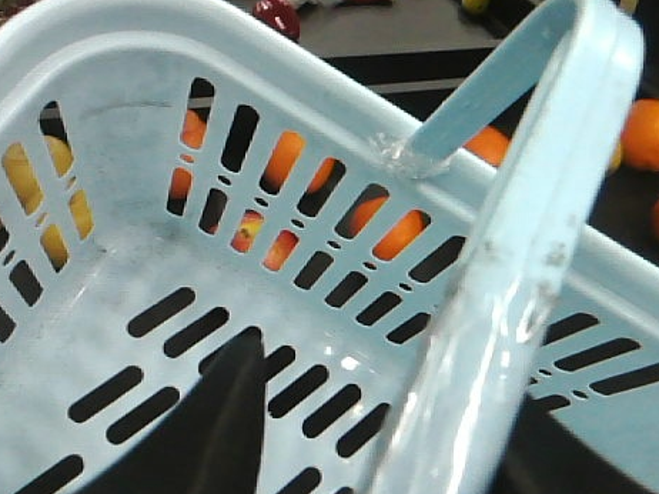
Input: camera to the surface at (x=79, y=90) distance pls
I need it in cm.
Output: 22.4
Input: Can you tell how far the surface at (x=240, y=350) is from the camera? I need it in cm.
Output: 11.3
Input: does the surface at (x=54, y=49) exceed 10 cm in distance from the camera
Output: Yes
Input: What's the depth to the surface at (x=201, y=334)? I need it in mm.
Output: 324
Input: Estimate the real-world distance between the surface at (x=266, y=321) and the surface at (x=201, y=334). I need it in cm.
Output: 2.9
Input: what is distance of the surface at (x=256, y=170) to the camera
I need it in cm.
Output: 27.3
